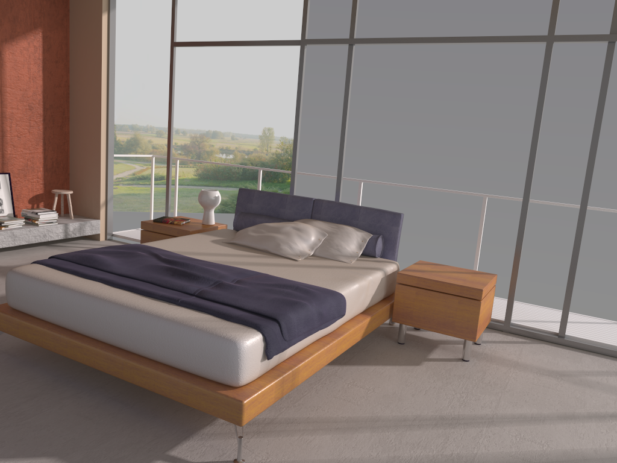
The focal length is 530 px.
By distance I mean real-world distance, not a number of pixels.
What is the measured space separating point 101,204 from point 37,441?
4.56m

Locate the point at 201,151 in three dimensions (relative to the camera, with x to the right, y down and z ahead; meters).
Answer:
(-4.74, -3.57, 23.71)

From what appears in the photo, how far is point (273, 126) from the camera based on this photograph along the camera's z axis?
2468cm

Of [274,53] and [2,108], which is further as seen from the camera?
[274,53]

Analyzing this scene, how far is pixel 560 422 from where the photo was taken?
3.09m

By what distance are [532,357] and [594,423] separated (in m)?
0.95

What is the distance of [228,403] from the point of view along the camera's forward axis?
8.08ft

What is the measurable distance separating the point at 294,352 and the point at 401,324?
1339 mm

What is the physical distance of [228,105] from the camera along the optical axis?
23.7m

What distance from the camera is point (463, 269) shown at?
168 inches

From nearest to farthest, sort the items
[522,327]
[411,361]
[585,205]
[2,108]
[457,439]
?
[457,439], [411,361], [585,205], [522,327], [2,108]

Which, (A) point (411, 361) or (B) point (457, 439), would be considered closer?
(B) point (457, 439)

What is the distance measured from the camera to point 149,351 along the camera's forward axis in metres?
2.73

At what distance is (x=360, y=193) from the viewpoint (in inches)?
232

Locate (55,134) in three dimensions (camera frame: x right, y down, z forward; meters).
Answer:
(-3.13, -1.21, 6.62)

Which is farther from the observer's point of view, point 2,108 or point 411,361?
point 2,108

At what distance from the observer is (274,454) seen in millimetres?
2565

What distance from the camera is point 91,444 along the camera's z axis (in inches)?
99.6

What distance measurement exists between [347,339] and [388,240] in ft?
4.28

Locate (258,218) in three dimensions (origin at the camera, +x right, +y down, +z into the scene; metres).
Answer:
(-0.46, -0.12, 4.89)

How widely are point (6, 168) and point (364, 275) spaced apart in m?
4.63

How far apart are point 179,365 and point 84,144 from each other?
4891 mm

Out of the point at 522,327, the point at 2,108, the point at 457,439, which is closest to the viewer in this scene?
the point at 457,439
